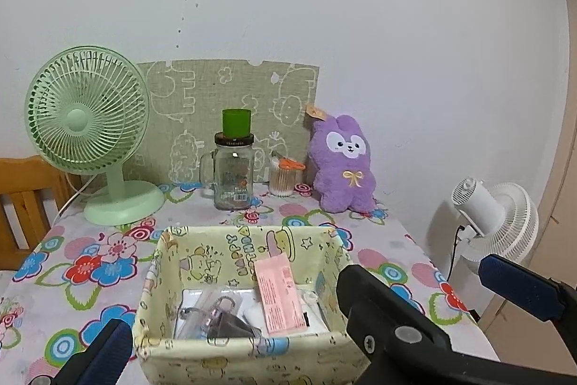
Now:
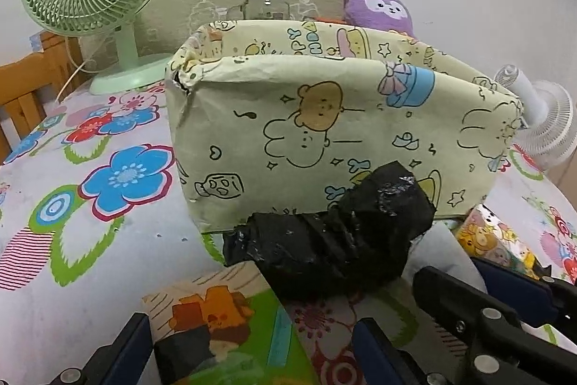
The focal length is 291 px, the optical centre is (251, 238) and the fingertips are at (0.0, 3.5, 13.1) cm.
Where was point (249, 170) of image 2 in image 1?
[181, 382]
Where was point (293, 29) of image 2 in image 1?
[231, 235]
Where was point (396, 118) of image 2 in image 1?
[266, 360]
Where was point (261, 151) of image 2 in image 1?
[186, 376]
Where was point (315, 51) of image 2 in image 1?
[249, 250]
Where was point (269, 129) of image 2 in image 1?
[189, 369]
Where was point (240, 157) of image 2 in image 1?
[175, 378]
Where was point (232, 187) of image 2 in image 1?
out of view
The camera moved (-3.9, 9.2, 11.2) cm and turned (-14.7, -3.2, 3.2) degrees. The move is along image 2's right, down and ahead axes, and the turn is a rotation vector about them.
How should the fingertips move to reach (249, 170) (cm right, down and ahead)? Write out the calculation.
Match in image 1: (181, 382)
Lens distortion: too large to triangulate
Depth: about 12.8 cm
Right of the camera = (x - centre x) * depth / focal length = (249 - 251) * 12.8 / 291 = -0.1 cm
Down from the camera = (y - centre y) * depth / focal length = (170 - 238) * 12.8 / 291 = -3.0 cm
Offset = (right, down, depth) - fingertips = (-0.1, -3.0, 12.8) - (0.0, 3.5, 13.1) = (-0.1, -6.5, -0.3) cm
Between the fingers? no
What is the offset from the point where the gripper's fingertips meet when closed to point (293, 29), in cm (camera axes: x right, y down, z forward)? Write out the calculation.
Match in image 1: (231, 235)
Lens distortion: too large to triangulate
Depth: about 19.5 cm
Right of the camera: about 3.5 cm
Down from the camera: about -17.5 cm
Offset = (right, down, depth) - fingertips = (3.5, -17.5, 19.5) - (0.0, 3.5, 13.1) = (3.5, -21.0, 6.4) cm
Between the fingers? no
